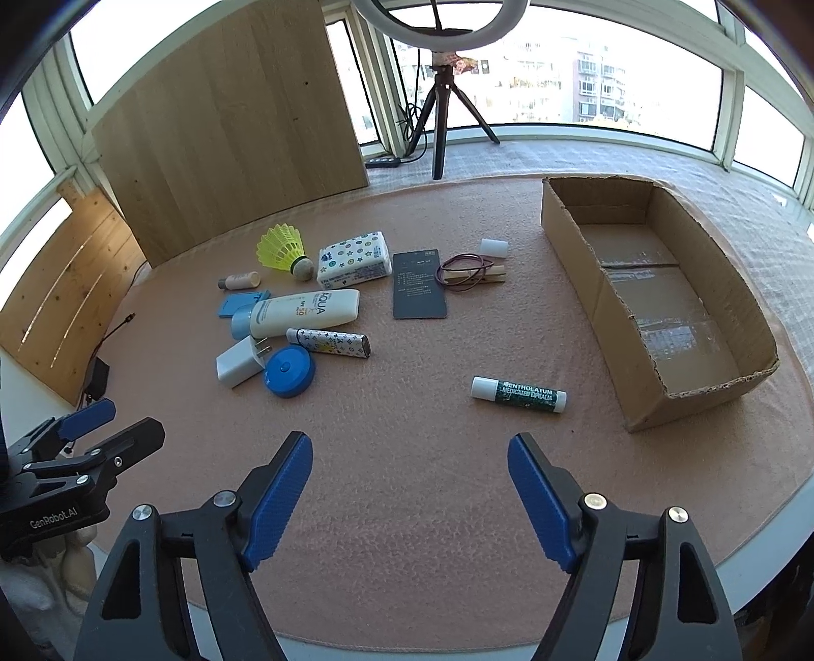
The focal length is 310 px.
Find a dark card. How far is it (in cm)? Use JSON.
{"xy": [416, 292], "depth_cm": 30.0}
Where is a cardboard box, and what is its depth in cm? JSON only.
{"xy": [676, 352], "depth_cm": 20.1}
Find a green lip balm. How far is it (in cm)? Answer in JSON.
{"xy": [510, 393], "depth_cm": 21.3}
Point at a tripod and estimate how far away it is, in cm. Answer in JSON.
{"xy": [442, 83], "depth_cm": 35.2}
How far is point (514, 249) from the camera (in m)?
0.310
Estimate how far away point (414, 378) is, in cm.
25.1
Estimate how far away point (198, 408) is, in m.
0.280
